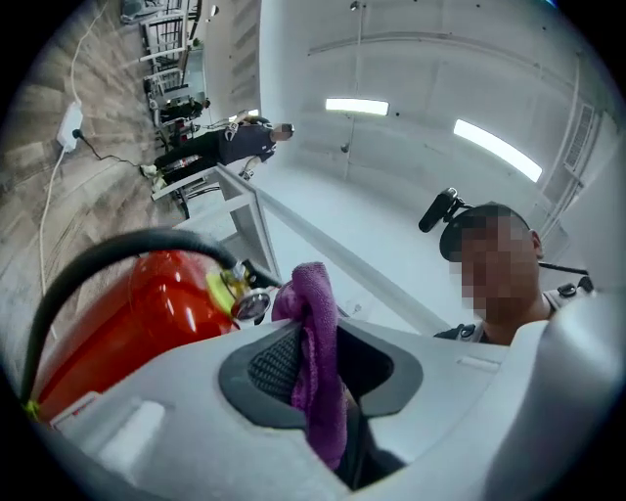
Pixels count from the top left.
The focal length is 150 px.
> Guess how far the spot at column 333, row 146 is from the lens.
about 275.4 cm
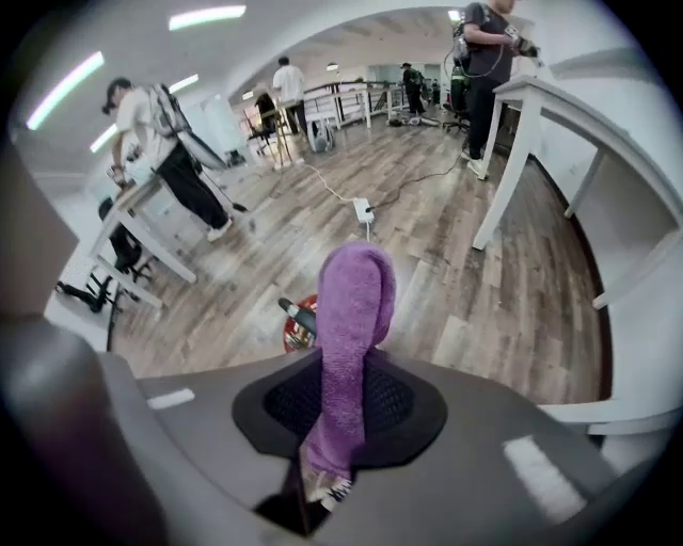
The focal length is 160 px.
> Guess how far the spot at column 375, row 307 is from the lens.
about 9.8 cm
